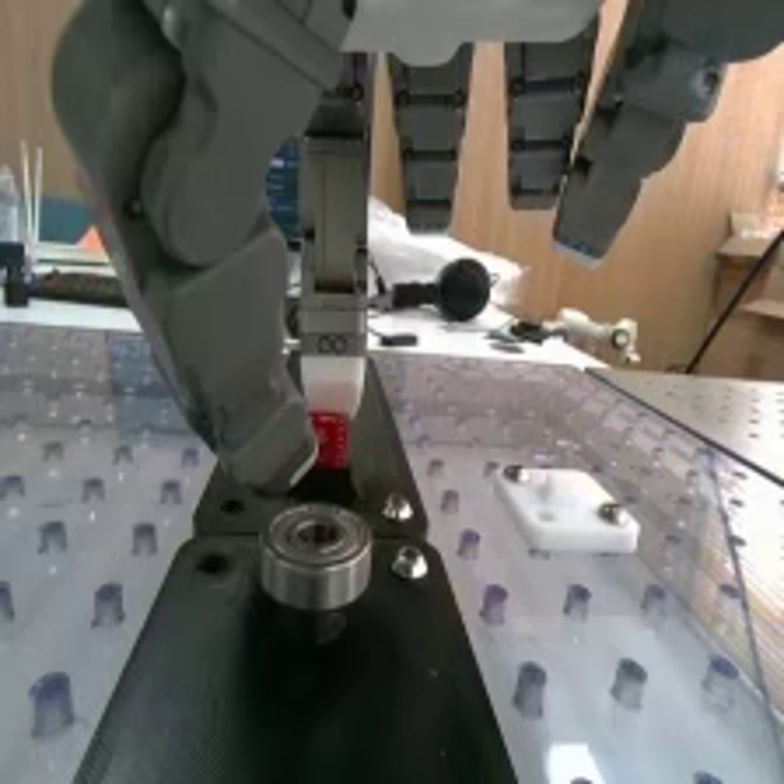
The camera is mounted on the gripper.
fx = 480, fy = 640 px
Need the farther of the white block and the metal bearing from the camera. Answer in a sentence.
The white block is the more distant one.
What's the grasp width for the metal bearing? Tell me briefly.
2.2 centimeters, roughly.
Which has more distance from the camera: the small red pcb board or the black strip? Tell me briefly.
the small red pcb board
